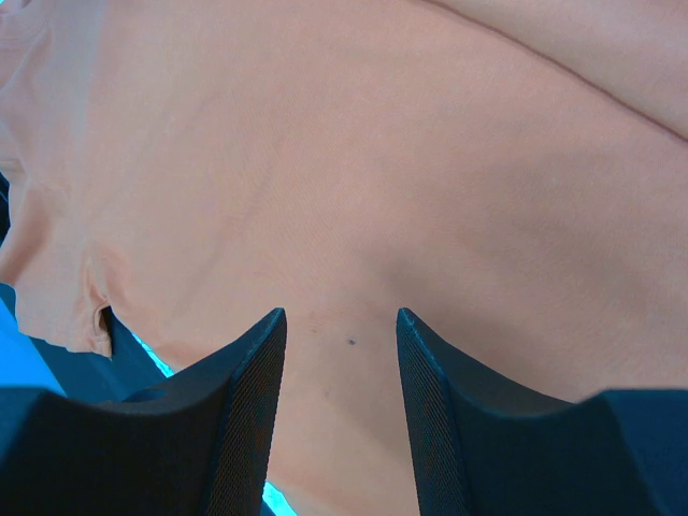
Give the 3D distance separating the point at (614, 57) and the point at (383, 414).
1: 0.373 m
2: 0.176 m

2: 0.176 m

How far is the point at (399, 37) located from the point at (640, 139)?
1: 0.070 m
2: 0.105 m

2: 0.105 m

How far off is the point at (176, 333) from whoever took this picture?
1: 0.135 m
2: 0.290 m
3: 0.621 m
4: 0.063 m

2: 0.290 m

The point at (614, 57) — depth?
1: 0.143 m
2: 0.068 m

1: 0.143 m

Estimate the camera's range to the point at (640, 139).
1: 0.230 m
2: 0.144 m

2: 0.144 m

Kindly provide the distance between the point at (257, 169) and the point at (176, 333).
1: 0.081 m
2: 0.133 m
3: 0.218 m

2: 0.133 m

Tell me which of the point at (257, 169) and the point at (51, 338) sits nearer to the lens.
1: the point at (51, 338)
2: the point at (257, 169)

2: the point at (257, 169)

